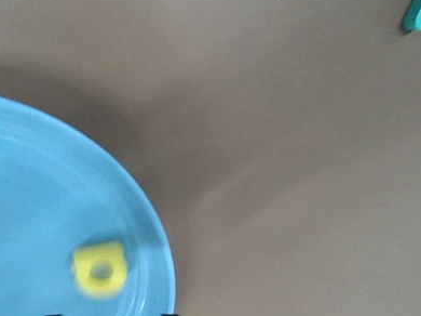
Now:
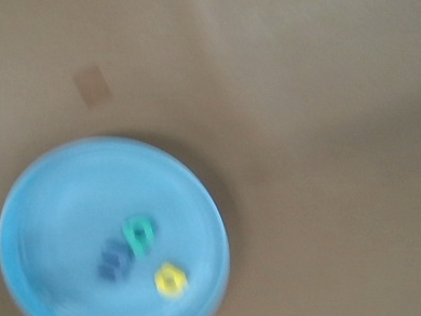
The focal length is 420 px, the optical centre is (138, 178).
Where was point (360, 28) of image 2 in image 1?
out of view
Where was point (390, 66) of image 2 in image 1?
out of view
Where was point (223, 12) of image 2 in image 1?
out of view
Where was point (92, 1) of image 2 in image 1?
out of view
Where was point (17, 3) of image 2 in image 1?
out of view
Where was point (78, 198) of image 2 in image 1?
out of view
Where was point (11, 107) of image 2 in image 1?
out of view
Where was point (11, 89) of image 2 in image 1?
out of view
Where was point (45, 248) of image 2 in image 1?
out of view
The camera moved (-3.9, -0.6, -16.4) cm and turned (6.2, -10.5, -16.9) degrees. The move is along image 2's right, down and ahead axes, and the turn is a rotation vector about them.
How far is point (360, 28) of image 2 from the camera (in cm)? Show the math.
Match in image 1: out of view, so can't triangulate
Depth ≈ 31.3 cm
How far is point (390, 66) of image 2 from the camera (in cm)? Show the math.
Match in image 1: out of view, so can't triangulate
Depth ≈ 31.8 cm
